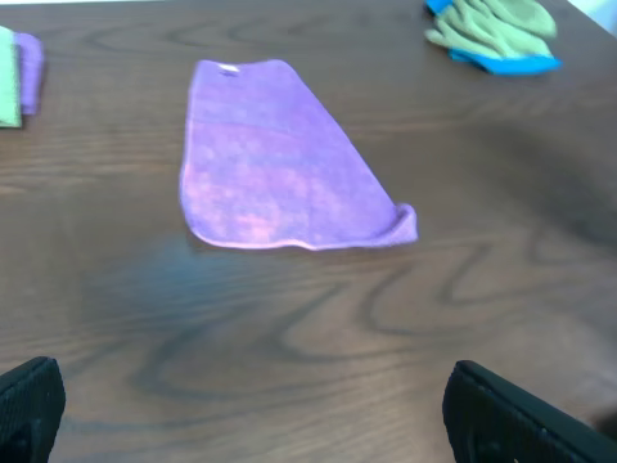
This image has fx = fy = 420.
Question: How far is the lilac cloth at (282, 188) laterally from where the fingertips are, in millimetres?
Answer: 35mm to the right

Question: How far should I advance the hand so its fingertips are level with the lilac cloth at (282, 188), in millimetres?
Answer: 368mm

